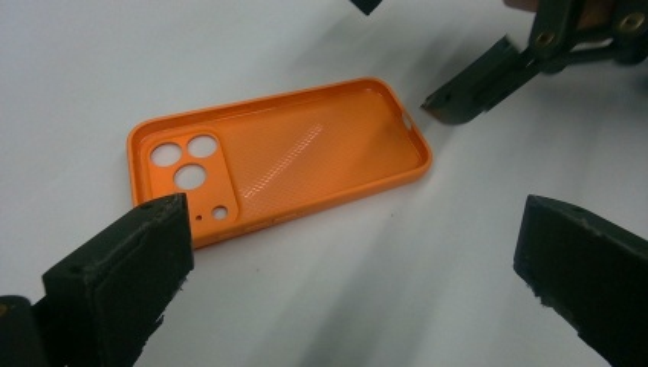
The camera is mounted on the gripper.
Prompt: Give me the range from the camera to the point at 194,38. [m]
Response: 0.233 meters

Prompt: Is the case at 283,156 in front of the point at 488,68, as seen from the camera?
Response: no

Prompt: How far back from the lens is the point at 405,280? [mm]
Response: 158 millimeters

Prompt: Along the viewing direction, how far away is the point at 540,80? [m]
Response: 0.237 meters

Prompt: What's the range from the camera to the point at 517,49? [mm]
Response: 122 millimeters

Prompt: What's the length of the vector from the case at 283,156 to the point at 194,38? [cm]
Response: 12.0 centimeters

